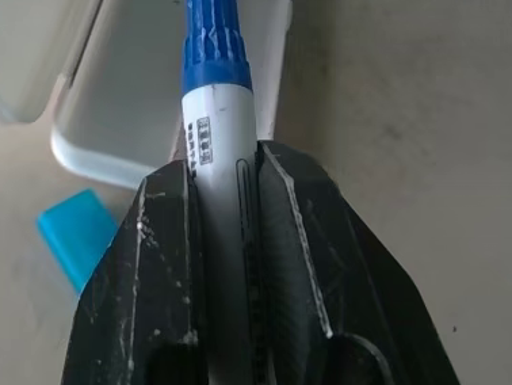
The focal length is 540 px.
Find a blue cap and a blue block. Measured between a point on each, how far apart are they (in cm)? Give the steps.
Blue cap: at (213, 56), depth: about 10.4 cm
Blue block: at (77, 228), depth: about 18.5 cm
Offset in the image plane: about 6.2 cm
Depth offset = 18.5 - 10.4 = 8.1 cm
Distance = sqrt(offset in the image plane^2 + depth offset^2) = sqrt(6.2^2 + 8.1^2) = 10.2 cm
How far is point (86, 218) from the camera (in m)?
0.187
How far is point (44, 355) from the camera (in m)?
0.168
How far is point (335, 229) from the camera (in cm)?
6.8
